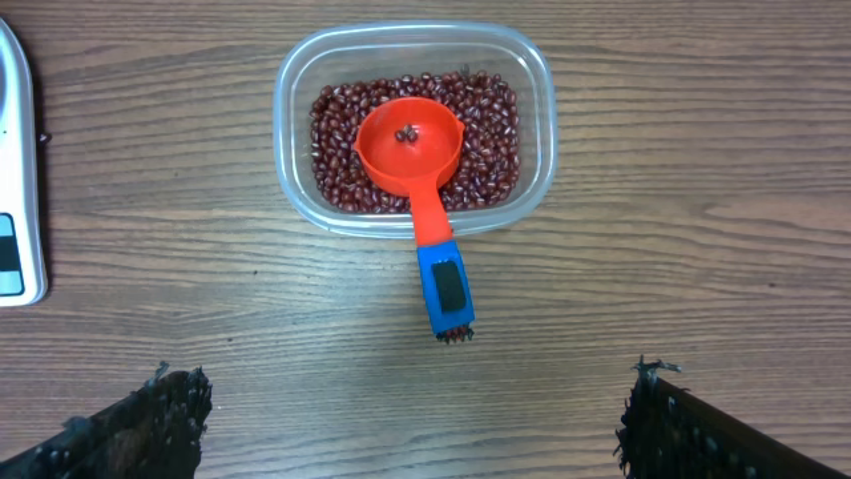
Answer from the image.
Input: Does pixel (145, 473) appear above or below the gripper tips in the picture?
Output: below
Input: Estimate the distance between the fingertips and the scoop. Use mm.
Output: 190 millimeters
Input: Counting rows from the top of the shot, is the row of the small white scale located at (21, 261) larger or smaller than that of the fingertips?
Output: smaller
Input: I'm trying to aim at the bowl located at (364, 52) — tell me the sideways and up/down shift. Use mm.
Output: left 35 millimeters / up 65 millimeters
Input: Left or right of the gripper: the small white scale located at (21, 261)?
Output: left
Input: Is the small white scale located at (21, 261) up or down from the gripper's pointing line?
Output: down
